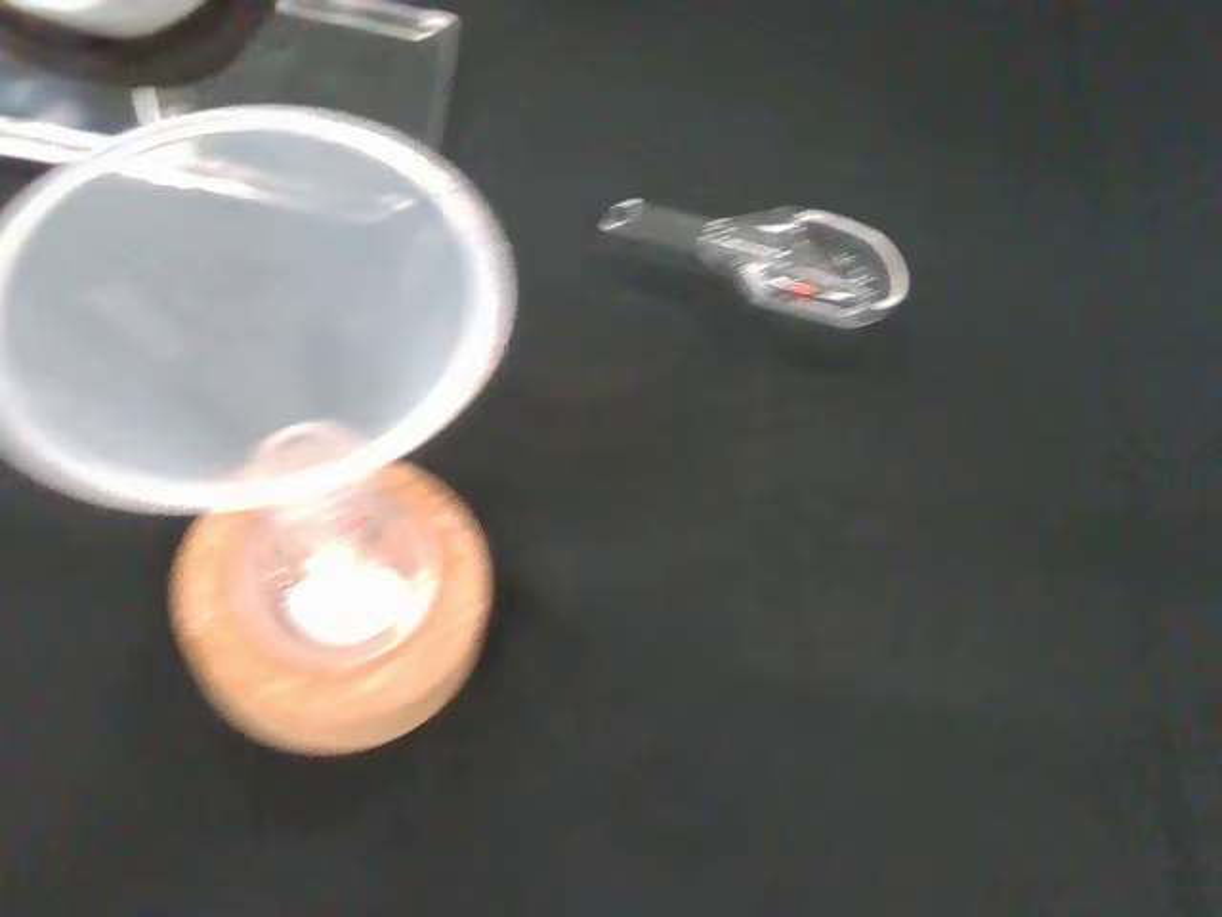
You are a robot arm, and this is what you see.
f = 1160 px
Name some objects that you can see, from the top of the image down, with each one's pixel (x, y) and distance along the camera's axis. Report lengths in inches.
- clear plastic box: [390, 63]; 17.2 in
- clear plastic scoop: [823, 268]; 16.3 in
- round wooden base: [277, 702]; 11.5 in

